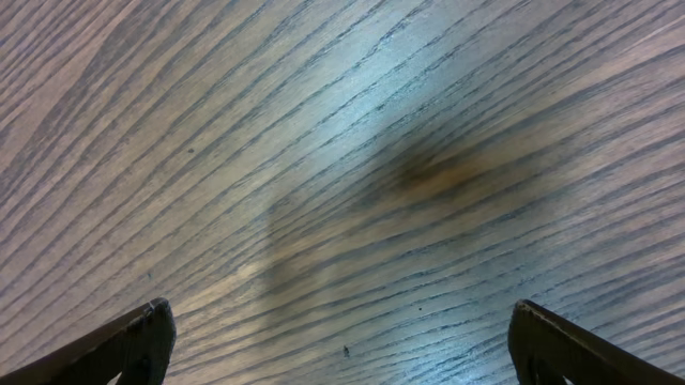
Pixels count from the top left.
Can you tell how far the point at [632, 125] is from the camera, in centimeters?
11.6 centimeters.

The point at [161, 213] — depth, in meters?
0.161 meters.

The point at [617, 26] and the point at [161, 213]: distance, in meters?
0.191 meters.

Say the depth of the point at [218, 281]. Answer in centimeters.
16.0 centimeters.

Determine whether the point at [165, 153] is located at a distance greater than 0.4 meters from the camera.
No.

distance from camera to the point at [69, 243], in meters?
0.175 meters.

